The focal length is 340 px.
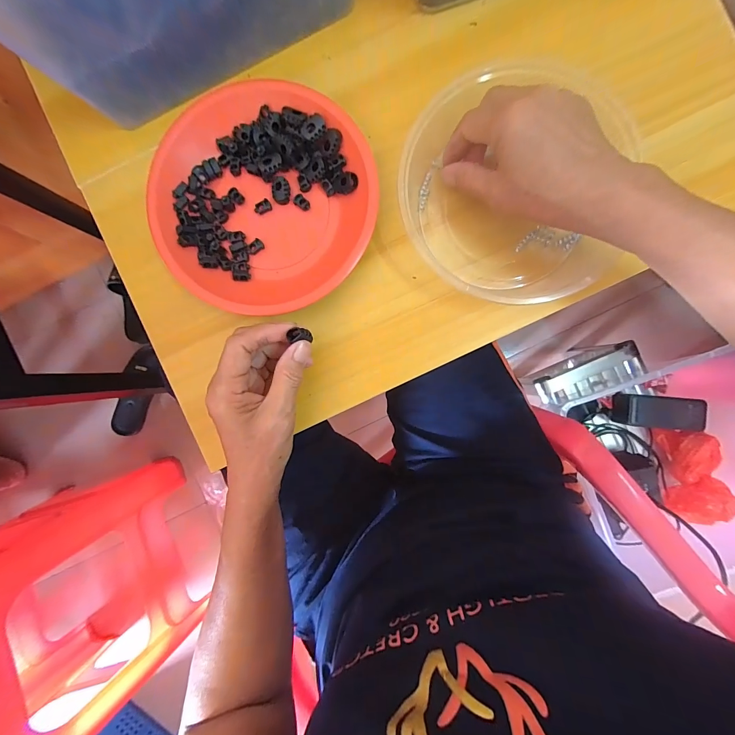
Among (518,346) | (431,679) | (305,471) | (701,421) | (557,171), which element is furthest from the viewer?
(518,346)

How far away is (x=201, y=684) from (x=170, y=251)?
0.362 metres

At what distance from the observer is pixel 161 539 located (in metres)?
0.756

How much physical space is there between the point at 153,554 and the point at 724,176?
3.494 ft

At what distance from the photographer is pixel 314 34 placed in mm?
309

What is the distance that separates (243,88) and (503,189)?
22.9 cm

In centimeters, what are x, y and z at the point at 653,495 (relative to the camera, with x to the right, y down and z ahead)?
(44.8, 20.1, 52.6)

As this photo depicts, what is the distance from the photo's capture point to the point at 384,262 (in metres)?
0.310

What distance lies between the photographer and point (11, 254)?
27.40 inches

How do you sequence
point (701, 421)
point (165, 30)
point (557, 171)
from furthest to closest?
point (701, 421) > point (165, 30) > point (557, 171)

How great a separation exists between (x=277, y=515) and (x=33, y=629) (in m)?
0.903

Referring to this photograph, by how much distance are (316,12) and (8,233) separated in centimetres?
75.1

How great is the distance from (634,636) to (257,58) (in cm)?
55.5

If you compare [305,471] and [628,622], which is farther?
[305,471]

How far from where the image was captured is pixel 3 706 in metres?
0.438

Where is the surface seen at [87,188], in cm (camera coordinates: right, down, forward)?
(-25.8, -16.6, 31.0)

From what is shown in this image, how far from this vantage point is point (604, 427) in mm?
608

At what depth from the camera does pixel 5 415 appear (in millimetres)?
843

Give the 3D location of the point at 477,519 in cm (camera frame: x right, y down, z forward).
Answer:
(10.8, 14.9, 32.9)

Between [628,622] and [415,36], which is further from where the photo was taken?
[415,36]

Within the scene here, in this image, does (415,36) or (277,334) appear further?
(415,36)

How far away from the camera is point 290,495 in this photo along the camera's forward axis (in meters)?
0.423

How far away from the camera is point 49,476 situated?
873mm
